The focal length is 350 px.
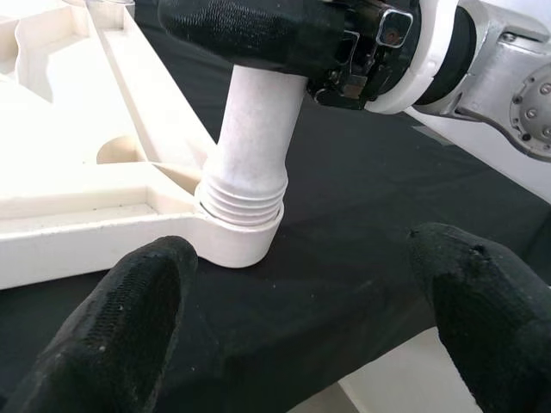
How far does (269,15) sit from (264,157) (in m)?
0.08

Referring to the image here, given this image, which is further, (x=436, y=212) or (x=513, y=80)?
(x=436, y=212)

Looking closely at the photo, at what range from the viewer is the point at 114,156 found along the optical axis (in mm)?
251

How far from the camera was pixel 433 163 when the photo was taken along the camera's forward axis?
475 mm

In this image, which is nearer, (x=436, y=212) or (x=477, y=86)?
(x=477, y=86)

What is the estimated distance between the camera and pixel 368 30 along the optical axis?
0.14 meters

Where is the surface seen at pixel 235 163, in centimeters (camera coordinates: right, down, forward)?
(-2.4, -2.4, 19.7)

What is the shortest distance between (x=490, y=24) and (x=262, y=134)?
0.12 meters

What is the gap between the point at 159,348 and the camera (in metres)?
0.07

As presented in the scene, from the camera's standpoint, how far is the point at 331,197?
344 mm

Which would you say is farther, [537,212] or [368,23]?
[537,212]

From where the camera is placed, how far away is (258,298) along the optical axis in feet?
0.76

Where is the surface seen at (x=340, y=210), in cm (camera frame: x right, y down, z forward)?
(5.6, 0.4, 33.1)

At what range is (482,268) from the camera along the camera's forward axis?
0.07 m

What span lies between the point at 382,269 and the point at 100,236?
0.20 metres

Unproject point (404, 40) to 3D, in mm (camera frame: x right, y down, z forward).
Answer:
(50, -66, 143)

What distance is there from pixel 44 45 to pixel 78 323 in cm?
43.4

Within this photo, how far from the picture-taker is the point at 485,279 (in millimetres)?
71

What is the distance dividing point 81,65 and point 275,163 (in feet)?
0.94

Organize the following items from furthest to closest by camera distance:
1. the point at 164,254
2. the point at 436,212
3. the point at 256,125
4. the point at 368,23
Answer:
1. the point at 436,212
2. the point at 256,125
3. the point at 368,23
4. the point at 164,254

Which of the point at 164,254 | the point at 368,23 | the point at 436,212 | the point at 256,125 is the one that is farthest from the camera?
the point at 436,212

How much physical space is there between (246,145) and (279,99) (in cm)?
3.2

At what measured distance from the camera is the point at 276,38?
0.13 meters
